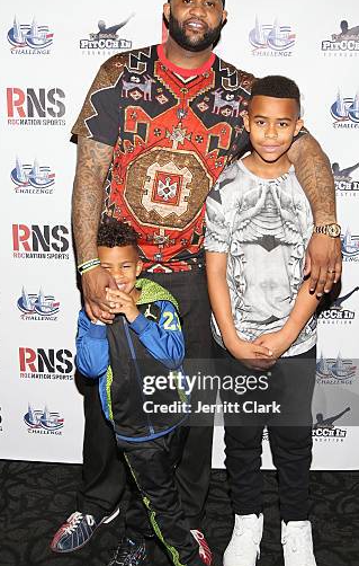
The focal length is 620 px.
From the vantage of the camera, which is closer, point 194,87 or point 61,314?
point 194,87

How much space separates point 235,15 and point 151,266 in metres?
1.37

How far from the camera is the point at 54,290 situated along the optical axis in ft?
11.4

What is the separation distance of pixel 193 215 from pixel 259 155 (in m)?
0.40

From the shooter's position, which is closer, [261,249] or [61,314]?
[261,249]

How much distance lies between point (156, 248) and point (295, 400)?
2.77 ft

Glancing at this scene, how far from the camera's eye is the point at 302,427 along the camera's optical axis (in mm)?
2550

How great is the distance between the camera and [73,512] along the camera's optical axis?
3.14 m

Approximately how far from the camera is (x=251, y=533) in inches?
108

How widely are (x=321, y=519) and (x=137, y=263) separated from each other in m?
1.74

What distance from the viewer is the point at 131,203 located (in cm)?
256

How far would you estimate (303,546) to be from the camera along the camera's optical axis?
2679mm

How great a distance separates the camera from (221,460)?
3.66 meters

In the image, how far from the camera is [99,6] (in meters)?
3.07

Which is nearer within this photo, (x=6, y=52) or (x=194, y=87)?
(x=194, y=87)

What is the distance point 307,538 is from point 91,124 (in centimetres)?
197

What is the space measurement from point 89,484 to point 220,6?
2.19m

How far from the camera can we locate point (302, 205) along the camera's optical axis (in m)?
2.36

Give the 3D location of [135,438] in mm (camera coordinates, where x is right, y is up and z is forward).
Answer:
(-163, -576, 2330)

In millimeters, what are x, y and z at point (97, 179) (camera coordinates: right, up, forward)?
(-337, 423, 2563)

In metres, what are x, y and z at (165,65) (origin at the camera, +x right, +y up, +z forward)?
(-0.06, 0.89, 2.54)
